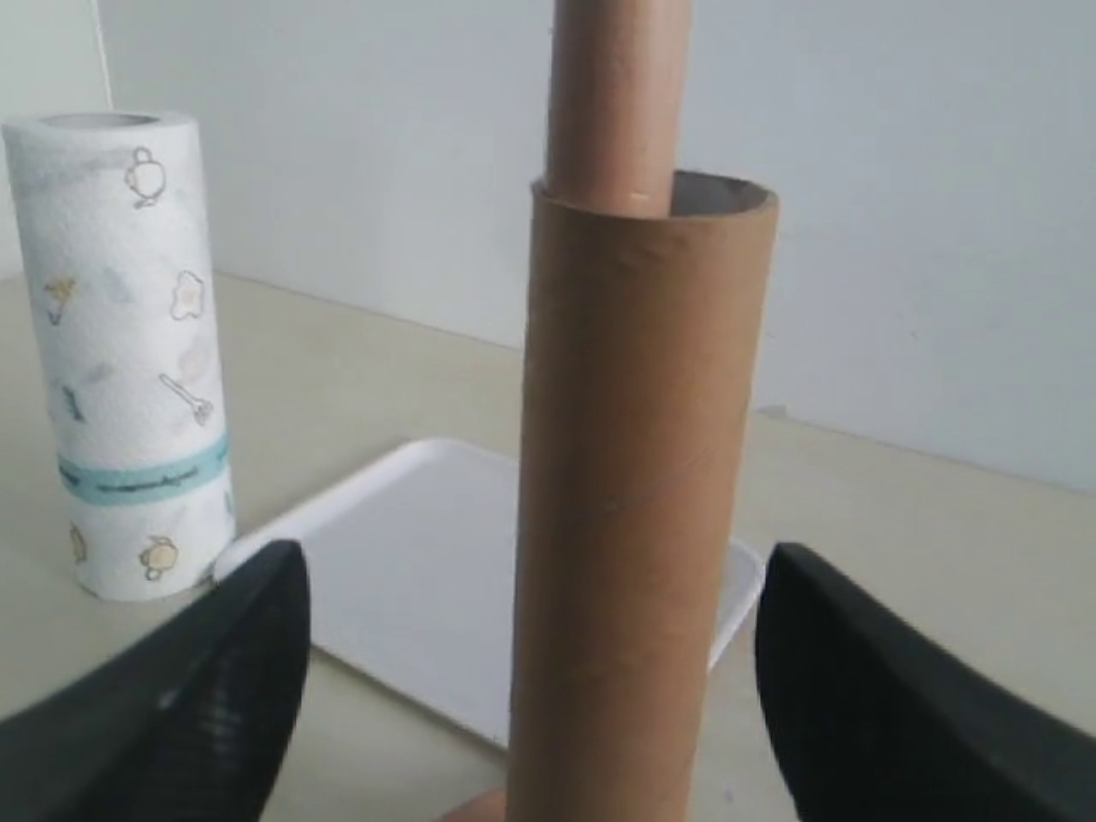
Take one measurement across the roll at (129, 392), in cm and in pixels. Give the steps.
True size ≈ 24.4 cm
Endpoints: (98, 114), (152, 597)
Size in pixels = sqrt((152 - 98)^2 + (597 - 114)^2) = 486 px
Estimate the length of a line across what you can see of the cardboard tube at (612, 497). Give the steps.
True size ≈ 4.6 cm
Endpoints: (521, 493), (731, 504)
Size in pixels = sqrt((731 - 521)^2 + (504 - 493)^2) = 210 px
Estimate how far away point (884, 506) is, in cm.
54.4
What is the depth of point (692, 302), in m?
0.155
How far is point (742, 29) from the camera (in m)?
0.566
